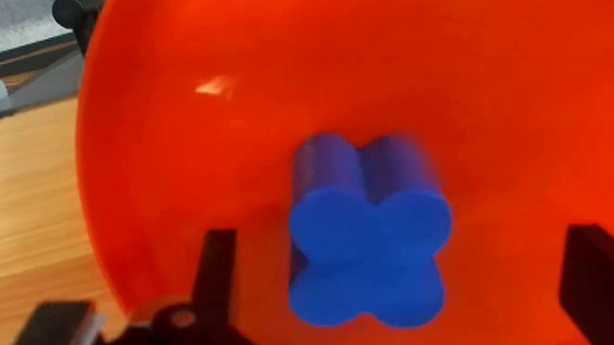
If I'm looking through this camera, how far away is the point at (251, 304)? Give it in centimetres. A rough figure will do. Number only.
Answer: 20
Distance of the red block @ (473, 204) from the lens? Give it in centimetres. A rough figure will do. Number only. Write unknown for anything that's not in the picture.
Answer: unknown
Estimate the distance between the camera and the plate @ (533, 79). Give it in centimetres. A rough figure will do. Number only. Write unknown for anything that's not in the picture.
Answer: 17
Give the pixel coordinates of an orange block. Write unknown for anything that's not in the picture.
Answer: unknown
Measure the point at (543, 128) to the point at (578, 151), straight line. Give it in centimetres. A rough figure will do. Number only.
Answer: 1
